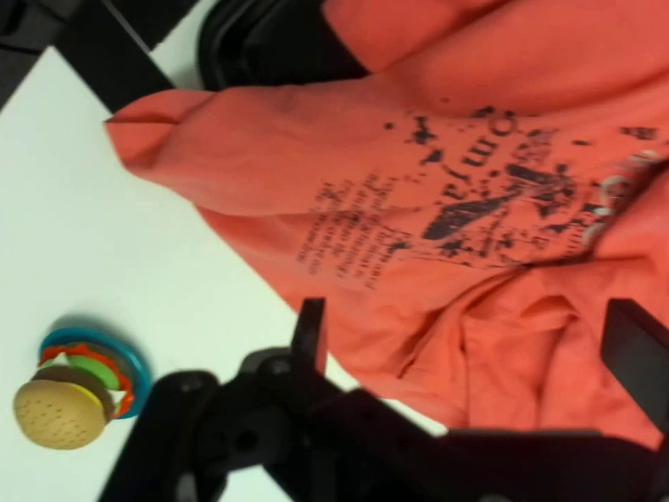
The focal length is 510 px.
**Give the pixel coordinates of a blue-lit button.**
I can't answer that: there isn't a blue-lit button in the photo.

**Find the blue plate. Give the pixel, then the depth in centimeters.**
138,374, 42.2 centimetres

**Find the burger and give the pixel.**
64,415

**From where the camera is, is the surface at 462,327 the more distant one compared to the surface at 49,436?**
no

